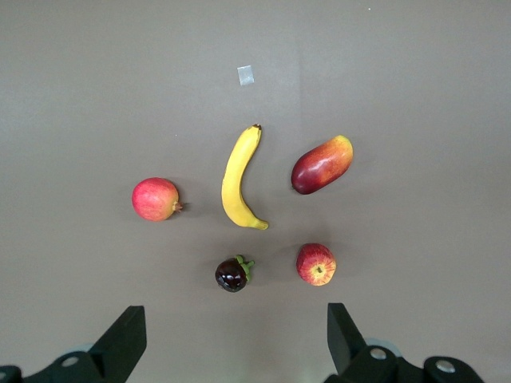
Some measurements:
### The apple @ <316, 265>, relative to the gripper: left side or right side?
right

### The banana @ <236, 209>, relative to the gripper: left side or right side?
left

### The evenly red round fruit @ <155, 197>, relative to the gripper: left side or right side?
left

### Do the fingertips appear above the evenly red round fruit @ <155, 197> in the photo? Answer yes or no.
no

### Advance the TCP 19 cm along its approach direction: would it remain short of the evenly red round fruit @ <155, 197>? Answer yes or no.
yes

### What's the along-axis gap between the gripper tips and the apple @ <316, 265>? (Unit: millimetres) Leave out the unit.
362

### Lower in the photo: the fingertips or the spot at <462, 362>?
the spot at <462, 362>

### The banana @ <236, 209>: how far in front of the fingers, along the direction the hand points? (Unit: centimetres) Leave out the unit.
38.4

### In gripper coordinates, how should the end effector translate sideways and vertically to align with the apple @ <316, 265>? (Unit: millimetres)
right by 110, down by 91

